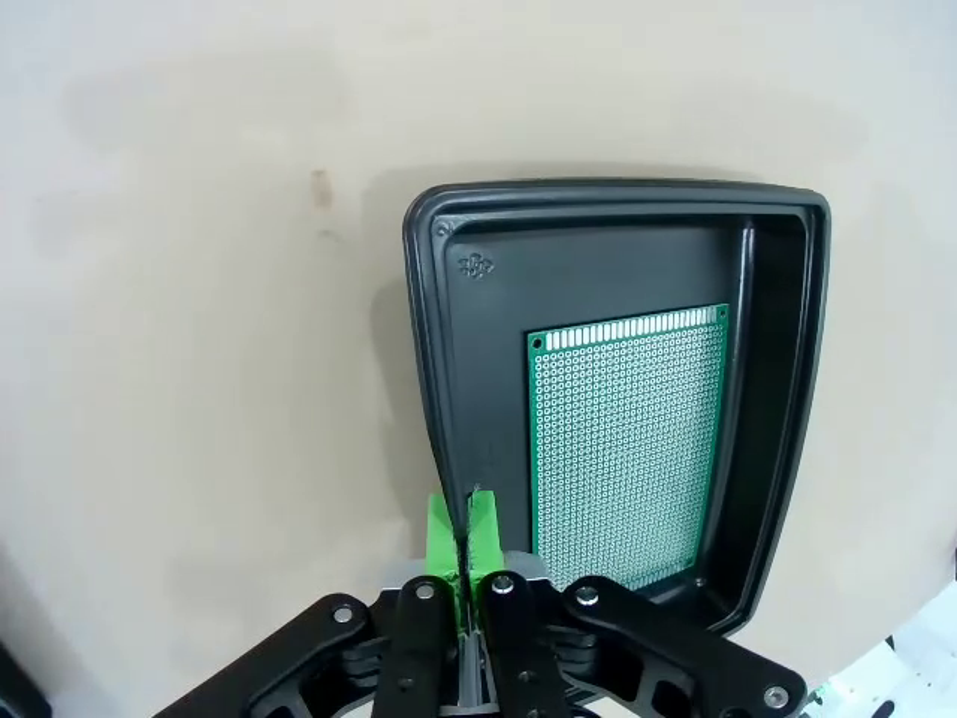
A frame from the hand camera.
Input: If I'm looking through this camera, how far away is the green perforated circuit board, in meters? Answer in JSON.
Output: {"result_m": 0.168}
